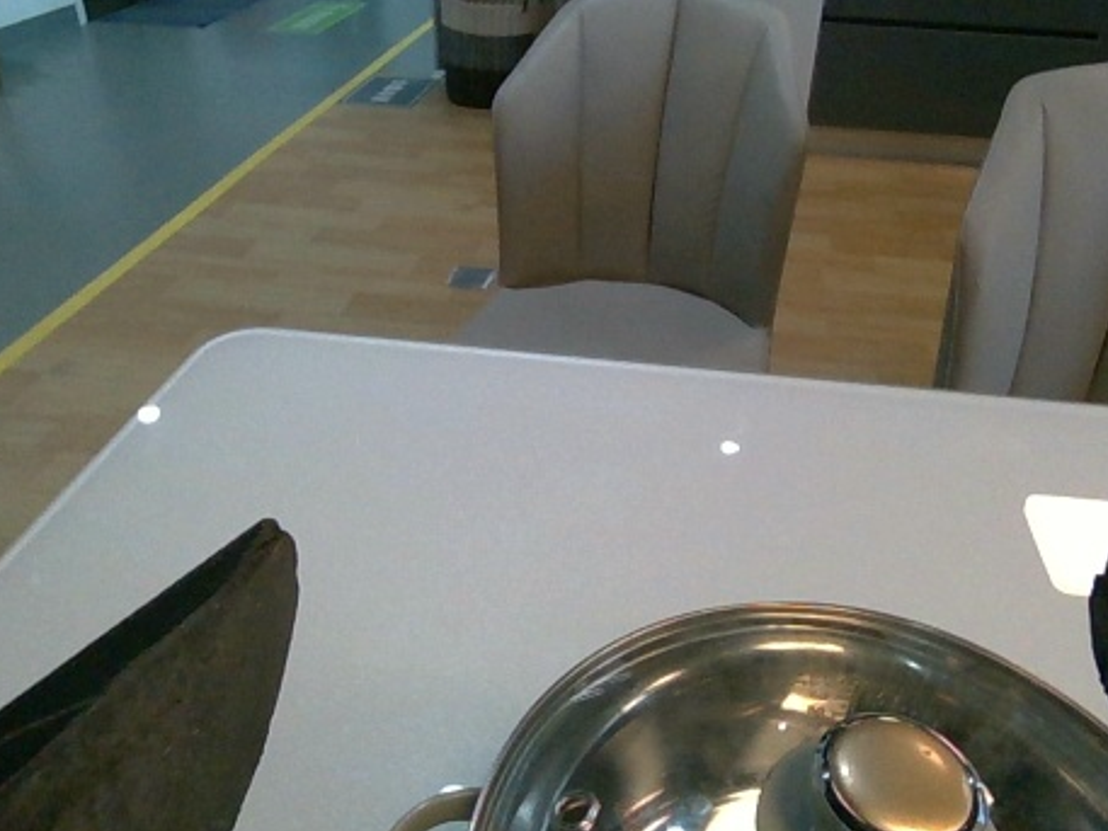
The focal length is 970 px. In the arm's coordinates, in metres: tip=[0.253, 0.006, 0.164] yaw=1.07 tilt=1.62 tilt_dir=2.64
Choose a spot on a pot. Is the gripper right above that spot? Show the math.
Pot: pixel (604, 737)
Where the gripper would land: below the picture
Error right in the picture: about 0.000 m
Error up in the picture: about 0.163 m
Picture right, in the arm's axes = (cos(yaw), sin(yaw)) = (cos(1.07), sin(1.07)) = (0.480, 0.877)
Picture up, in the arm's axes = (-sin(yaw), cos(yaw)) = (-0.877, 0.480)
Move = error right * picture right + error up * picture up = 0.000 * (0.480, 0.877) + 0.163 * (-0.877, 0.480) = (-0.143, 0.078) m
Goal = tip + move = (0.253, 0.006) + (-0.143, 0.078) = (0.110, 0.084) m
Length of the move = sqrt((-0.143)^2 + 0.078^2) = 0.163 m
Lined up (within 0.02 m)? 0.163 >= 0.02, so no
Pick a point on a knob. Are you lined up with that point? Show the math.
Knob: pixel (895, 795)
Where the gripper would land: below the picture
Error right in the picture: about 0.076 m
Error up in the picture: about 0.095 m
Picture right, in the arm's axes = (cos(yaw), sin(yaw)) = (cos(1.07), sin(1.07)) = (0.480, 0.877)
Picture up, in the arm's axes = (-sin(yaw), cos(yaw)) = (-0.877, 0.480)
Move = error right * picture right + error up * picture up = 0.076 * (0.480, 0.877) + 0.095 * (-0.877, 0.480) = (-0.047, 0.112) m
Goal = tip + move = (0.253, 0.006) + (-0.047, 0.112) = (0.206, 0.118) m
Length of the move = sqrt((-0.047)^2 + 0.112^2) = 0.121 m
Lined up (within 0.02 m)? 0.121 >= 0.02, so no
